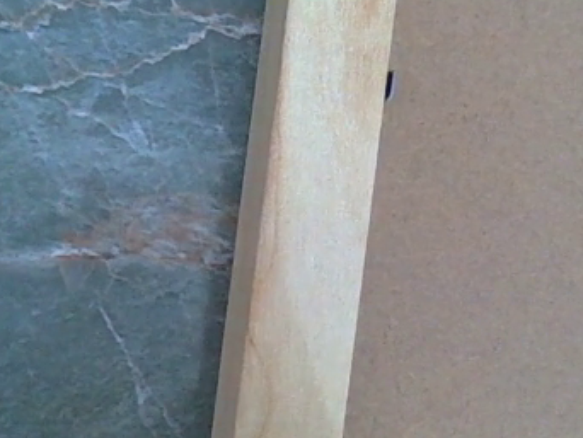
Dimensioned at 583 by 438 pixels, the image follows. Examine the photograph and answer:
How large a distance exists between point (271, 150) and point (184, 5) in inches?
1.06

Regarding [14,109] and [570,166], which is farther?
[570,166]

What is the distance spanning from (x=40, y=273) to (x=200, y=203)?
25 millimetres

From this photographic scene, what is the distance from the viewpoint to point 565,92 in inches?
4.70

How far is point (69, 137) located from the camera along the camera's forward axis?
0.094 m

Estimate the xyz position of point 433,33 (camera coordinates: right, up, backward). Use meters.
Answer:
(0.023, 0.030, -0.112)

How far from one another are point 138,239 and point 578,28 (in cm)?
8.4

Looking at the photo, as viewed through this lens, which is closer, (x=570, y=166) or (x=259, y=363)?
(x=259, y=363)

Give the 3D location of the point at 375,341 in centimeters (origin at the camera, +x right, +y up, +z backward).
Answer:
(1.3, -1.9, -10.5)

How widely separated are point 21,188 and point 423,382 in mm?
68

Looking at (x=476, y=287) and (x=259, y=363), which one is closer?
(x=259, y=363)

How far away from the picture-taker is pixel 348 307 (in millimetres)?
97

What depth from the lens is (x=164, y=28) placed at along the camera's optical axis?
0.100 meters

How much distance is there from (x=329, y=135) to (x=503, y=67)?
3.8cm

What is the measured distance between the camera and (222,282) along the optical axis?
100 millimetres

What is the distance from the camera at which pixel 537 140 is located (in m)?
0.117

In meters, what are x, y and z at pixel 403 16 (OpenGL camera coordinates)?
(0.018, 0.032, -0.110)

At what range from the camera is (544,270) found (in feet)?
0.382

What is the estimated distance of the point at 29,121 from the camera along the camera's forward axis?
93 millimetres

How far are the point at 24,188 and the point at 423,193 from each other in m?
0.060

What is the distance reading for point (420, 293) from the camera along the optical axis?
108 millimetres
